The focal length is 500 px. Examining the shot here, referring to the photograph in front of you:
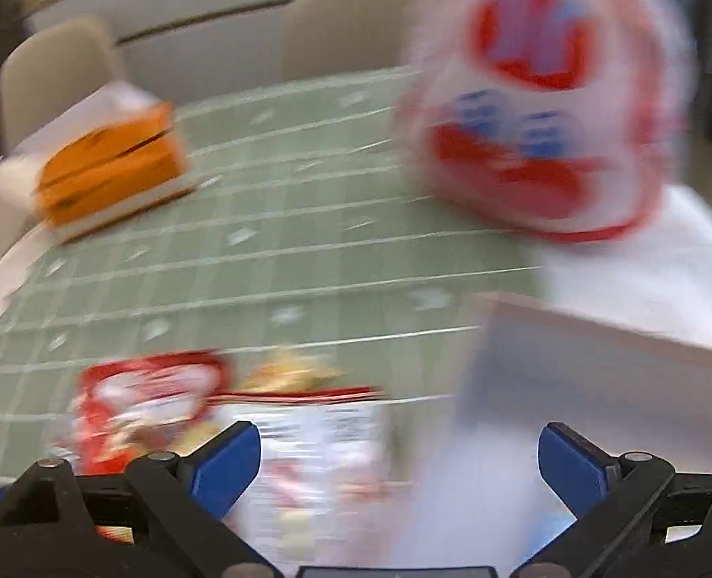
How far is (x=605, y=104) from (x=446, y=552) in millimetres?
273

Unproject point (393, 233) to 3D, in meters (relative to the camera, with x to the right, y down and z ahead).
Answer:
(0.029, -0.043, 0.386)

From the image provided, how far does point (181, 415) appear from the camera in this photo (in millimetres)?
265

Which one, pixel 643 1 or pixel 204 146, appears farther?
pixel 204 146

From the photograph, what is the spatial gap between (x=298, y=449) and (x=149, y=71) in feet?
4.34

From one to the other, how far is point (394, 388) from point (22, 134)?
130.0 centimetres

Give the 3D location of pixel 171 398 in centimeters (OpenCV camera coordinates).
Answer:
(-10.7, 6.2, 27.2)

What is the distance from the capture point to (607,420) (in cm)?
24.7

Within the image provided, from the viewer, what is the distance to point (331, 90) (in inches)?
20.51

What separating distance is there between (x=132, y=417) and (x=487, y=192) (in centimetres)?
28.1

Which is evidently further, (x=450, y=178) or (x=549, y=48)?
(x=450, y=178)

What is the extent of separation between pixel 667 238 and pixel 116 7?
1376 mm

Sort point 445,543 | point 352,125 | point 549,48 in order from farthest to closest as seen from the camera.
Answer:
point 352,125 > point 549,48 > point 445,543

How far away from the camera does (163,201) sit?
0.47 metres

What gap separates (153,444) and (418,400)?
5.99 inches

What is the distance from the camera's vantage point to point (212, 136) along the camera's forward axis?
0.53 metres

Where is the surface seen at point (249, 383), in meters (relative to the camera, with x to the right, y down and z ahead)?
(-0.059, 0.051, 0.269)

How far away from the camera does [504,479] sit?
0.24 meters

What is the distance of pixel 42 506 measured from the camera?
0.222ft

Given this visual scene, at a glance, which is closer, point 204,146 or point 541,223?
point 541,223

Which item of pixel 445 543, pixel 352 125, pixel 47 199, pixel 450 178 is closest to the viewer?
pixel 445 543

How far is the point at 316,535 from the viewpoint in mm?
207

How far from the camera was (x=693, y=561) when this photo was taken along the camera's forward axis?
50 millimetres
